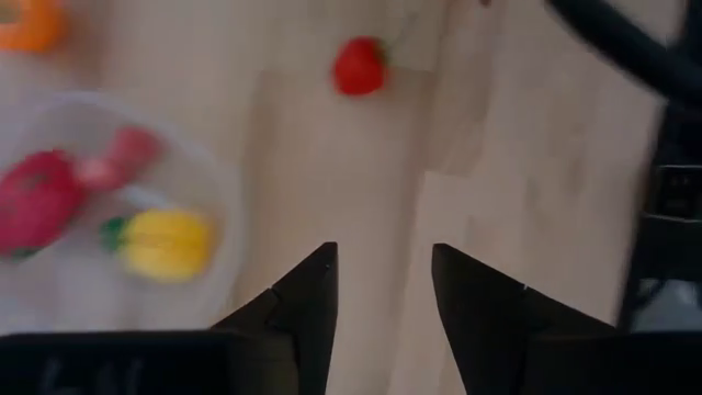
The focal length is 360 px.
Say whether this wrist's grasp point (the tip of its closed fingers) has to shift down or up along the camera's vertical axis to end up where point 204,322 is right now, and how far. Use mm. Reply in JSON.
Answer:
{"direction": "down", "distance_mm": 79}

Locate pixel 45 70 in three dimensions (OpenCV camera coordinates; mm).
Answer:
(-231, -98, 263)

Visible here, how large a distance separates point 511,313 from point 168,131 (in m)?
0.28

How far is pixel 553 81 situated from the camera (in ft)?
0.97

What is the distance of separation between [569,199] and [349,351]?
0.757 feet

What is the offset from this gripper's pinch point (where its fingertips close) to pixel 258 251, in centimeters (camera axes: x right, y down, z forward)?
(-8.7, 2.2, 17.7)

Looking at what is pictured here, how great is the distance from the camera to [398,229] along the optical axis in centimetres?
29.5

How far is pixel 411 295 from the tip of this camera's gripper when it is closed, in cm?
20.5

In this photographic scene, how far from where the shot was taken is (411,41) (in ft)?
0.93

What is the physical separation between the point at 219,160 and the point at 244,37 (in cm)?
9.7

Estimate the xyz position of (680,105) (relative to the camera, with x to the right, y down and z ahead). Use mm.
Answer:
(283, -82, 304)

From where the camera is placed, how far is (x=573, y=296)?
1.029ft

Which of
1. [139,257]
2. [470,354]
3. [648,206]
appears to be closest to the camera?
[470,354]

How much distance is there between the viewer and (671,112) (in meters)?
0.30

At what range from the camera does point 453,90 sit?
0.29 metres

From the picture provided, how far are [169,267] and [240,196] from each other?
7.3 centimetres

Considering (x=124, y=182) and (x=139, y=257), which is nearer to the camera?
(x=139, y=257)

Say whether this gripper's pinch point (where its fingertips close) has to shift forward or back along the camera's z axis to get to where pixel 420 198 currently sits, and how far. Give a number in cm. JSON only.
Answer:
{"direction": "forward", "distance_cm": 18.5}

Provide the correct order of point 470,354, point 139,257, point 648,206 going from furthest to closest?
point 648,206 → point 139,257 → point 470,354

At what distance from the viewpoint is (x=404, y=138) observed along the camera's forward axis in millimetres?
289

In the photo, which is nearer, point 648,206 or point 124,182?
point 124,182

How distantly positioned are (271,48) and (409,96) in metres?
0.12

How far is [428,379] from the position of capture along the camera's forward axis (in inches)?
12.16

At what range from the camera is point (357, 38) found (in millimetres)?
260

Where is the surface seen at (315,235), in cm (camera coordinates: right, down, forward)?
(-3.1, 2.8, 28.9)

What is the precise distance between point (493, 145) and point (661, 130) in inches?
6.02
